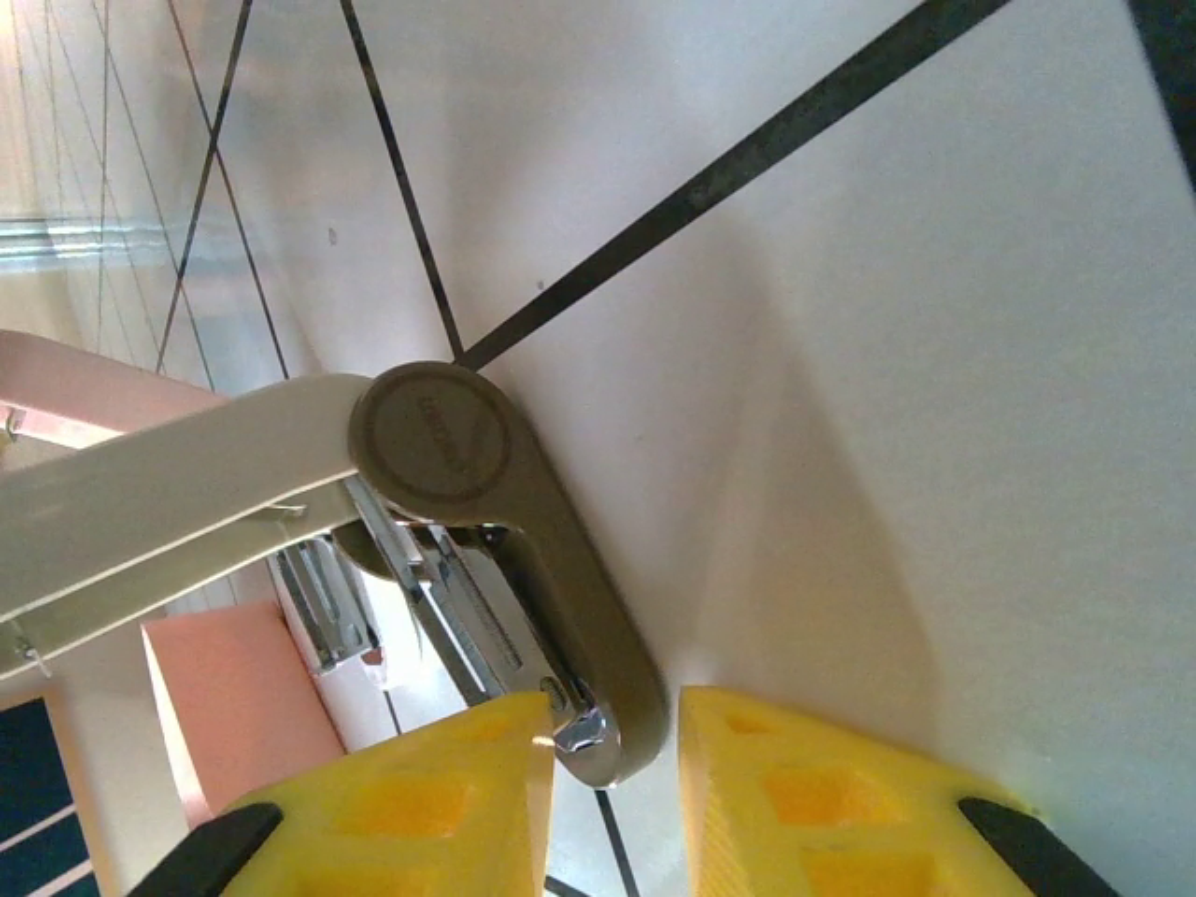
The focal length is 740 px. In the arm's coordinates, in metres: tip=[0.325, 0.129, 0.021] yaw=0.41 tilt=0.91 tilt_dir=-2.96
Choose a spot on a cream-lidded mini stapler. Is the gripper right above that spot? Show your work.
Cream-lidded mini stapler: at (417, 462)
Where the gripper would land: (652, 708)
Offset right in the image ≈ -0.028 m
Offset up in the image ≈ 0.031 m
Image right, in the arm's axes = (cos(yaw), sin(yaw)) = (cos(0.41), sin(0.41)) = (0.917, 0.399)
Image up, in the arm's axes = (-sin(yaw), cos(yaw)) = (-0.399, 0.917)
Move = offset right × image right + offset up × image up = -0.028 × (0.917, 0.399) + 0.031 × (-0.399, 0.917) = (-0.038, 0.017) m
Target = tip + move = (0.325, 0.129) + (-0.038, 0.017) = (0.287, 0.146) m
Distance to move = √((-0.038)² + 0.017²) = 0.042 m
Lined up (within 0.02 m)? 0.042 ≥ 0.02, so no
